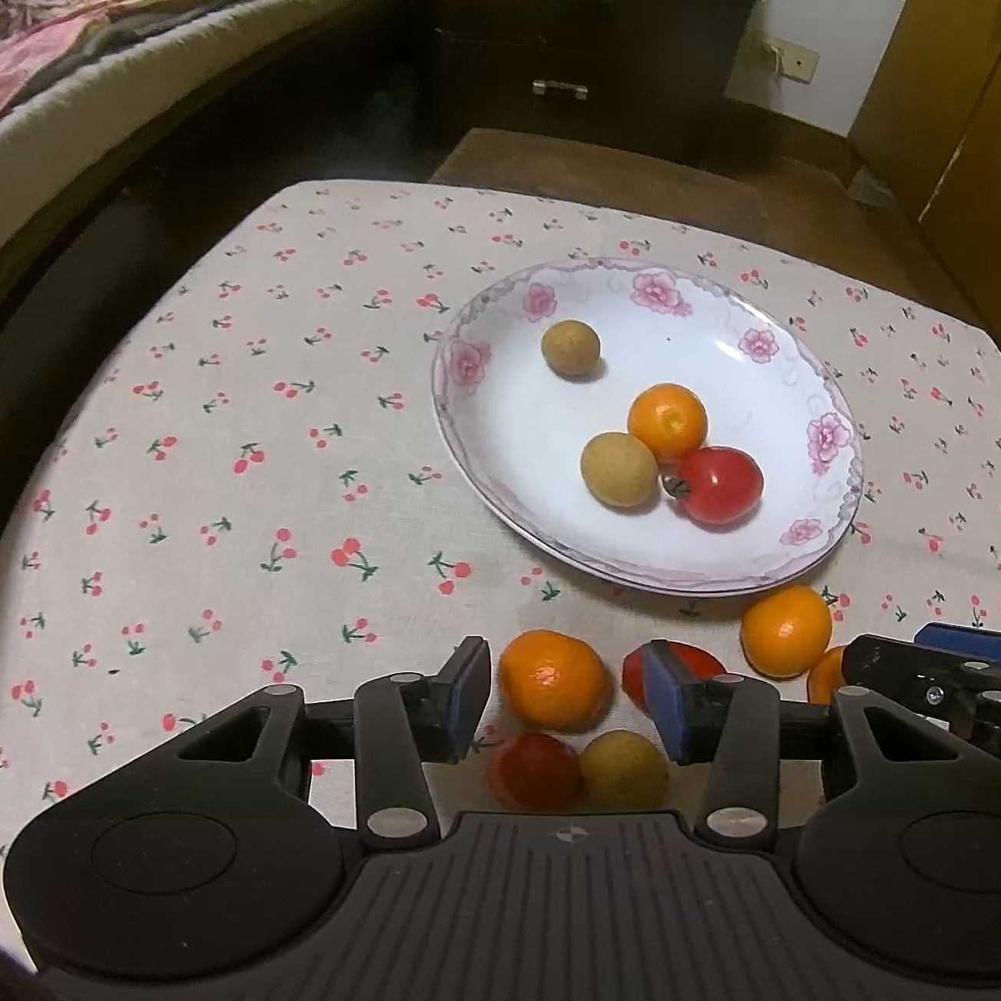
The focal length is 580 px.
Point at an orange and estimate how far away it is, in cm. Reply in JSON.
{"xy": [555, 680], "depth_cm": 16.5}
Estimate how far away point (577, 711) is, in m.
0.167
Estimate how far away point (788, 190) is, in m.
1.075
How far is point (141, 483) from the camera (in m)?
0.200
